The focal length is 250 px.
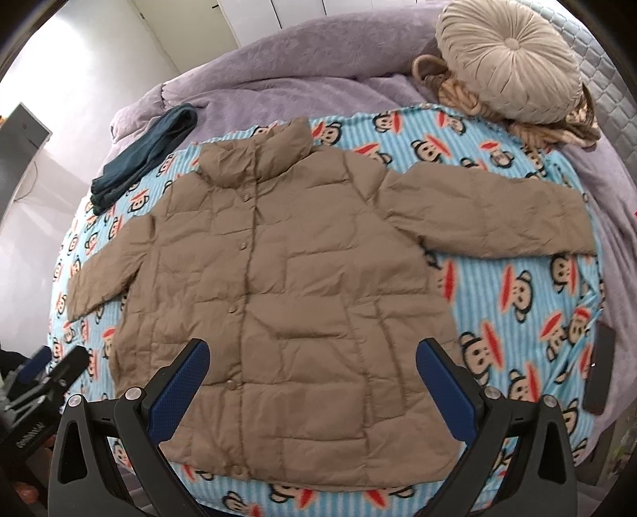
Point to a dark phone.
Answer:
[599, 365]

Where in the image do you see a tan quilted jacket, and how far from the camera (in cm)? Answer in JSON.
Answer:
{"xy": [287, 302], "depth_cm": 31.2}

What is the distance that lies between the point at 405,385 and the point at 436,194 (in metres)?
0.274

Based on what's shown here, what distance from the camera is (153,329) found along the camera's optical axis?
13.32 inches

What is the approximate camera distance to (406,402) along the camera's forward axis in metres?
0.237

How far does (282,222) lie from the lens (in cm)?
37.5

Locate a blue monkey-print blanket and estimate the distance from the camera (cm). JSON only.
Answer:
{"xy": [517, 302], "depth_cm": 26.8}

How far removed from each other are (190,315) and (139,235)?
0.239 m

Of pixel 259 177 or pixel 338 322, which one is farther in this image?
pixel 259 177

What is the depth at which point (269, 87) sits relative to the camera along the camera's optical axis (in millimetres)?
592

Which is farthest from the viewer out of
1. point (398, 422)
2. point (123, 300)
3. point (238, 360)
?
point (123, 300)

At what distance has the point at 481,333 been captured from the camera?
270 mm

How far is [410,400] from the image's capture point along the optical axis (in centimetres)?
23.6

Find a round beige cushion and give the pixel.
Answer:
(506, 64)

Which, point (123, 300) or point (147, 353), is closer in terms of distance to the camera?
point (147, 353)

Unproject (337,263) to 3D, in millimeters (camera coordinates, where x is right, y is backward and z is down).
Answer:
(33, -320, -10)

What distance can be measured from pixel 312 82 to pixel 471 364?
29.47 inches

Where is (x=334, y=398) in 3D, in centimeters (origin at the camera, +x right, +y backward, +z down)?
(2.6, -25.1, 14.5)

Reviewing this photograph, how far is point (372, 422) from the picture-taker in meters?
0.236

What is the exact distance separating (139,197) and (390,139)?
2.052 ft

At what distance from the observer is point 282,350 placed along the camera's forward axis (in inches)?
11.18
